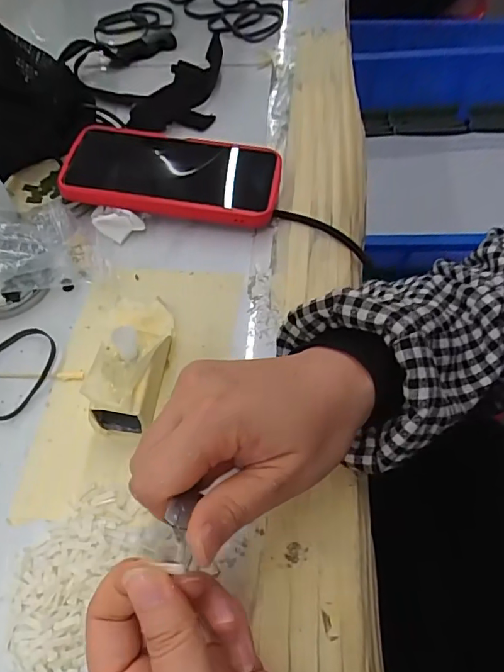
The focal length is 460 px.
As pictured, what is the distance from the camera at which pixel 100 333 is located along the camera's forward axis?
0.940 feet

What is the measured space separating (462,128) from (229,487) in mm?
728

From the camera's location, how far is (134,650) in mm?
154

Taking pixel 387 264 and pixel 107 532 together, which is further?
pixel 387 264

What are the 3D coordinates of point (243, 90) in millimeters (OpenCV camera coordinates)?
(-13, -233, 514)

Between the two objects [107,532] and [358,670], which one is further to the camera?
[107,532]

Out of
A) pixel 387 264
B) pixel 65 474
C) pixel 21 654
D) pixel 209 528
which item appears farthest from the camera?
pixel 387 264

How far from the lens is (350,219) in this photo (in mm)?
394

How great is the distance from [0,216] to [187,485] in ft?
0.93

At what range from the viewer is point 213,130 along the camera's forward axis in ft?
1.54

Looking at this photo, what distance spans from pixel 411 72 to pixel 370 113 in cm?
7.7

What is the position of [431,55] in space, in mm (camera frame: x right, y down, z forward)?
(244, -382, 784)

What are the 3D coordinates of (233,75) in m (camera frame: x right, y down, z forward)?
(-0.024, -0.254, 0.528)

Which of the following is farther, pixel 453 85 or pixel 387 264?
pixel 453 85

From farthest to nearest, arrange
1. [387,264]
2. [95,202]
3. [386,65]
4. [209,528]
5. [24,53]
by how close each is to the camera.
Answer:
[386,65]
[387,264]
[24,53]
[95,202]
[209,528]

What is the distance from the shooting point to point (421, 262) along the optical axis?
0.55m

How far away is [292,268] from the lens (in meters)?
0.36

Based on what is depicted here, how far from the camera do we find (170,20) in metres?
0.61

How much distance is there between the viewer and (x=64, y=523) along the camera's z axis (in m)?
0.23

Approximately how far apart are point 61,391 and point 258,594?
0.17m

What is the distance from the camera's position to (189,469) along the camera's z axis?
6.96 inches

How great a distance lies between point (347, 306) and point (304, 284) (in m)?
0.11

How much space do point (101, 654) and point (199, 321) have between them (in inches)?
8.60
